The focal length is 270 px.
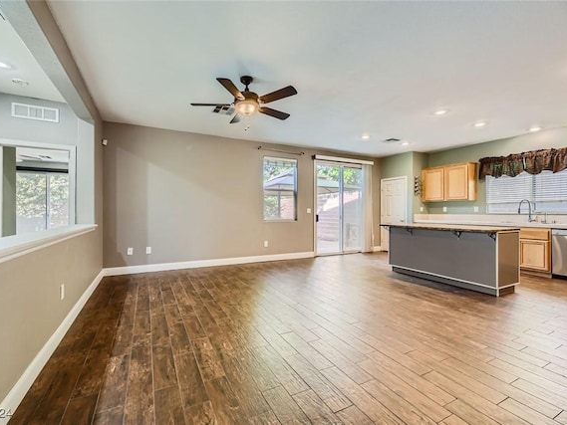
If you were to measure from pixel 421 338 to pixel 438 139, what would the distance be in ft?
15.5

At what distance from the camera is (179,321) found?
2708 mm

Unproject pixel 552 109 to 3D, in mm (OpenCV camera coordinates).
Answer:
(3904, -1494, 4097)

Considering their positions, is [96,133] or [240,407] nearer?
[240,407]

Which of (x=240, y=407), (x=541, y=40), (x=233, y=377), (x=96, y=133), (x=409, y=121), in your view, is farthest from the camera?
(x=409, y=121)

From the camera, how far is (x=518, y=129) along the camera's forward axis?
5091mm

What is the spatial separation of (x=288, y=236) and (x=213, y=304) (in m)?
3.22

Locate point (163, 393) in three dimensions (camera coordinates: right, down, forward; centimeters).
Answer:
(-74, 112, 165)

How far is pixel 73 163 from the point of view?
4045 millimetres

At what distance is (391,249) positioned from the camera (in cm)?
496

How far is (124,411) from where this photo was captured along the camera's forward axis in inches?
58.8

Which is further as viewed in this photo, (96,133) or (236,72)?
(96,133)

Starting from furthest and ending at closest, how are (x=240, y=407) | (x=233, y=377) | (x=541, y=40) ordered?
(x=541, y=40)
(x=233, y=377)
(x=240, y=407)

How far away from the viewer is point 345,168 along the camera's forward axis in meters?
7.22

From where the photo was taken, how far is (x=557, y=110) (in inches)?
163

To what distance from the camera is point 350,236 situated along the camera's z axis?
23.9ft

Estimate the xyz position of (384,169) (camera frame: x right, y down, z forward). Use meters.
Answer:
(2.76, -1.19, 7.61)

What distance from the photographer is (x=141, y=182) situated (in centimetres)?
474

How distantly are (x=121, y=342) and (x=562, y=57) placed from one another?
4834 millimetres

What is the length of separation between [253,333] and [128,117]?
3945mm

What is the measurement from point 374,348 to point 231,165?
4.31 meters

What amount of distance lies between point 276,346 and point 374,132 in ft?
14.3
